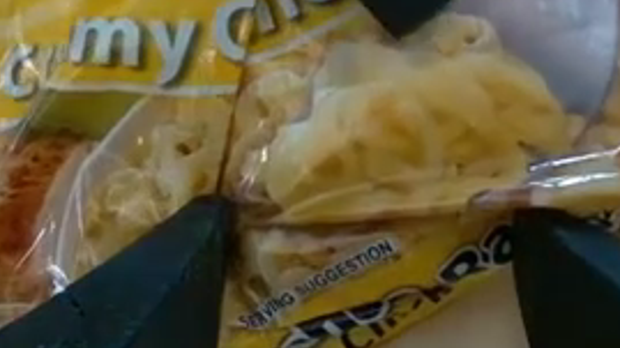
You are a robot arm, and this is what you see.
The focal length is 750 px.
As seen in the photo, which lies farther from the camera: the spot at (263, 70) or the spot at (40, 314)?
spot at (263, 70)
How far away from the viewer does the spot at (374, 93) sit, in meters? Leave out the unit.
0.101
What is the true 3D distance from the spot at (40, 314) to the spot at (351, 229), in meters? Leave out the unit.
0.048
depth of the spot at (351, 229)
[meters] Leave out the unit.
0.107
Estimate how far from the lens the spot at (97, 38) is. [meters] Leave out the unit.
0.111
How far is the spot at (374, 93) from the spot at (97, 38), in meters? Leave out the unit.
0.043
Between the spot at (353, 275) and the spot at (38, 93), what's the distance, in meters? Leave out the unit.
0.055
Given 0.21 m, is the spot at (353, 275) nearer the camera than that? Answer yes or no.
yes
